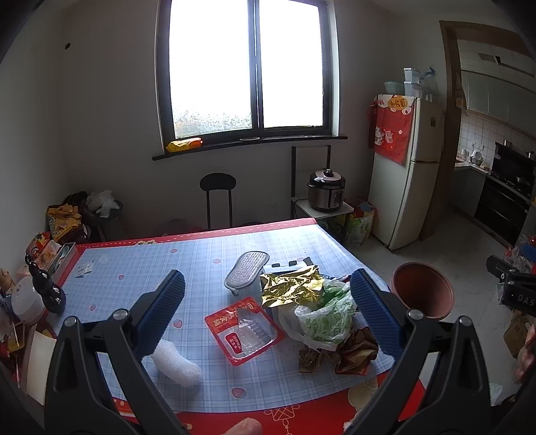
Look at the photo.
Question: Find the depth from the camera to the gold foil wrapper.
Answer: approximately 405 millimeters

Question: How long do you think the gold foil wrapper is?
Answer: approximately 126 millimeters

